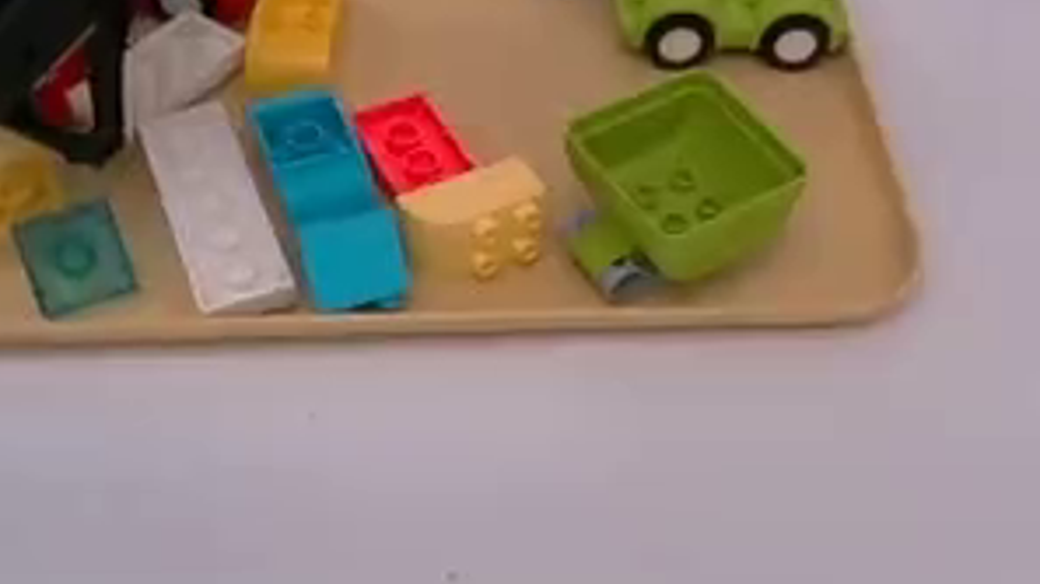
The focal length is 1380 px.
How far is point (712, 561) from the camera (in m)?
0.419
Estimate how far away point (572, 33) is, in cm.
57.8
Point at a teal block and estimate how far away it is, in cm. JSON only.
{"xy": [75, 260], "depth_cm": 46.3}
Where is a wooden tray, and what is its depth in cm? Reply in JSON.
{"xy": [873, 152], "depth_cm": 54.2}
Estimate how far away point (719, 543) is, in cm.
42.3
